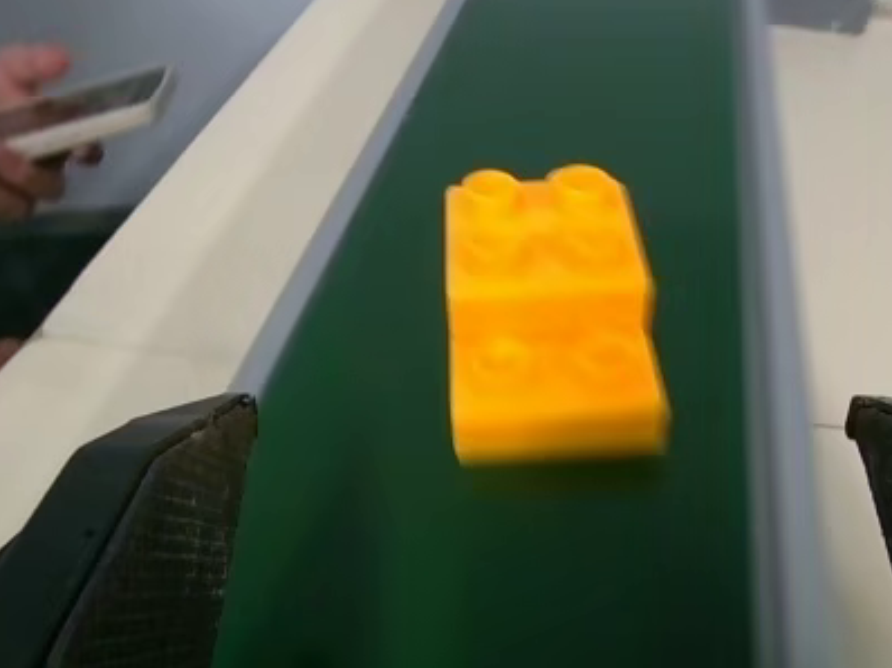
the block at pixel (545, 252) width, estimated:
3.0 cm.
